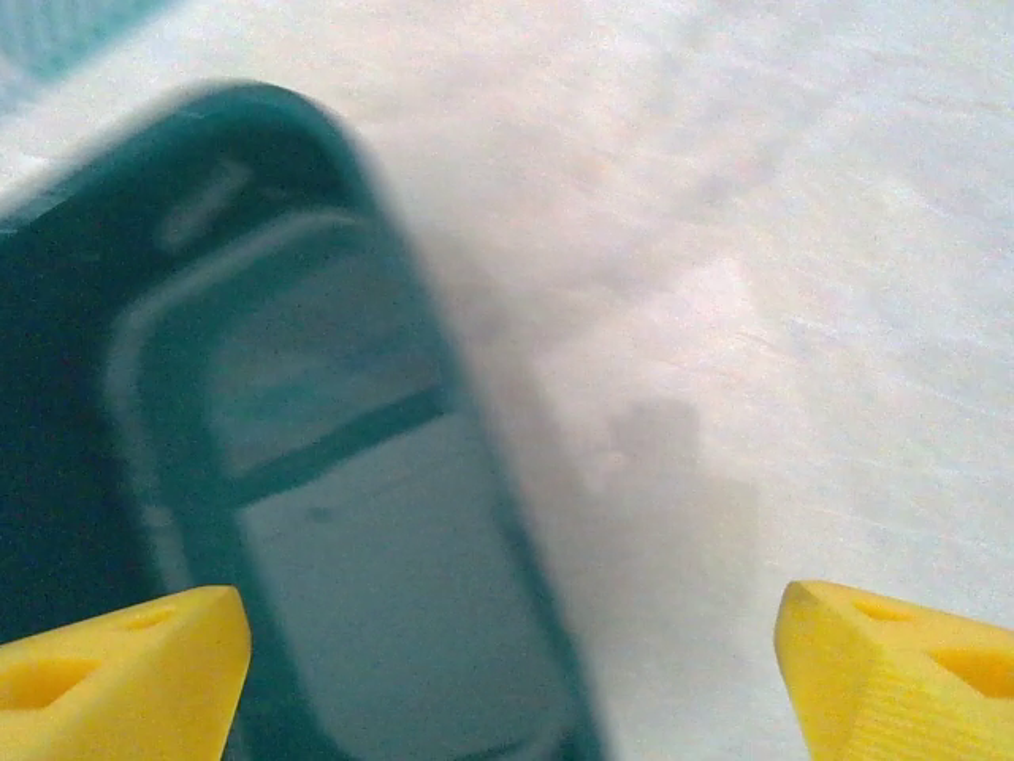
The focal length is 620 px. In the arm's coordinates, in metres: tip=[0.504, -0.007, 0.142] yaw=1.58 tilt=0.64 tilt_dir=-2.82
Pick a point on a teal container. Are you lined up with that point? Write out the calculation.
Teal container: at (238, 405)
Spot straight below the gripper: (588, 537)
Gap right in the image ≈ -0.132 m
Gap up in the image ≈ 0.048 m
Image right, in the arm's axes = (cos(yaw), sin(yaw)) = (cos(1.58), sin(1.58)) = (-0.009, 1.000)
Image up, in the arm's axes = (-sin(yaw), cos(yaw)) = (-1.000, -0.009)
Move = gap right * image right + gap up * image up = -0.132 * (-0.009, 1.000) + 0.048 * (-1.000, -0.009) = (-0.047, -0.132) m
New position = tip + move = (0.504, -0.007) + (-0.047, -0.132) = (0.457, -0.139) m
Length of the move = sqrt((-0.047)^2 + (-0.132)^2) = 0.140 m
Lined up (within 0.02 m)? 0.140 >= 0.02, so no
